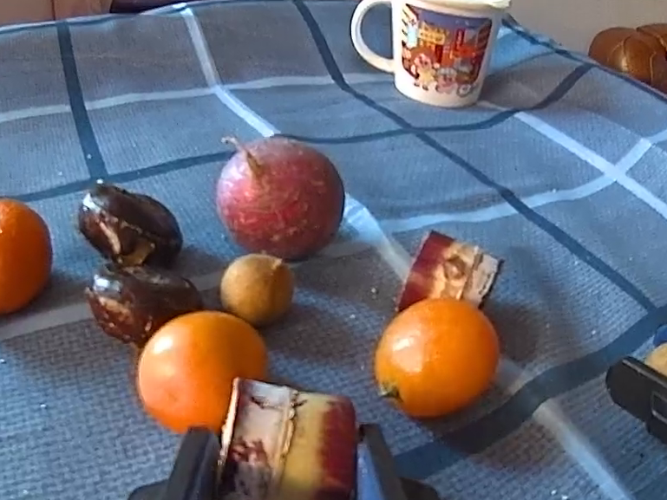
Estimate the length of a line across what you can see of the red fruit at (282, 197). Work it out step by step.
Real size ≈ 4.9 cm
Edges: (218, 184), (342, 211)
Size in pixels = √((342 − 218)² + (211 − 184)²) = 127 px
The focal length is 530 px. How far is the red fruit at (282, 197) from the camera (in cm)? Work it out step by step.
Depth = focal length × real size / size in pixels = 530 × 4.9 / 127 = 20.4 cm
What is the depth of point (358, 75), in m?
0.41
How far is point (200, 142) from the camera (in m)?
0.30
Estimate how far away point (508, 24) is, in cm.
43.4
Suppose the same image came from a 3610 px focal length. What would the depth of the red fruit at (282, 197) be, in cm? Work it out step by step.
Depth = focal length × real size / size in pixels = 3610 × 4.9 / 127 = 139.3 cm
